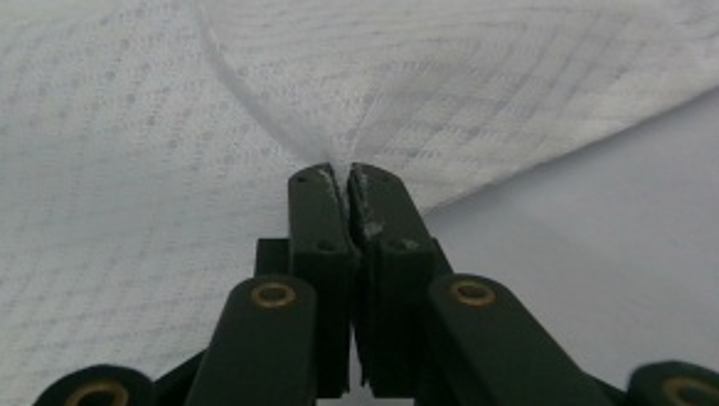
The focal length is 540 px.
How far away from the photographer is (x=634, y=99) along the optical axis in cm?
14.7

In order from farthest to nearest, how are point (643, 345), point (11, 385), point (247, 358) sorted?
point (643, 345), point (11, 385), point (247, 358)

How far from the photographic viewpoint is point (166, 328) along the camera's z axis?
4.57 inches

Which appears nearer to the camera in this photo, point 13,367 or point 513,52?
point 13,367

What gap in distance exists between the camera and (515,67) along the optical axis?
0.142m

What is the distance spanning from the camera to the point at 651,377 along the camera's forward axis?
0.063 m

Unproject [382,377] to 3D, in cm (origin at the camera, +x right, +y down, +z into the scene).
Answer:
(0.3, 2.5, 7.9)

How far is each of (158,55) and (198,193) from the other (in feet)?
0.145

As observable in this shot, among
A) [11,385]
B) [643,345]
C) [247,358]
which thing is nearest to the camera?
[247,358]

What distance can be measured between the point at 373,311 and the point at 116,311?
7.1 centimetres

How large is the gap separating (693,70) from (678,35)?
0.012 m

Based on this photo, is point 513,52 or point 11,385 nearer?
point 11,385

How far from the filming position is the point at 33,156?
0.450ft

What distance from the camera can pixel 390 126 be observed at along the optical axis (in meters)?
0.133

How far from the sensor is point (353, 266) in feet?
0.260

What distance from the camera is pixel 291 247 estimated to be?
78 millimetres

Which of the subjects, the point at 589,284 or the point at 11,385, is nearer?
the point at 11,385

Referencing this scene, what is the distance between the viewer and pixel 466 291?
75 millimetres

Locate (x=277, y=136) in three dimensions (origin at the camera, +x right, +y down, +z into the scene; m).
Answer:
(-0.021, -0.017, 0.133)

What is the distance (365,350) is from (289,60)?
0.088 meters

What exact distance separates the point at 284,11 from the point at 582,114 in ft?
0.296

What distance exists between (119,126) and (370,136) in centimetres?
6.7

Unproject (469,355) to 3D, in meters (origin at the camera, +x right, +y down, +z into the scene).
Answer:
(0.012, 0.017, 0.062)
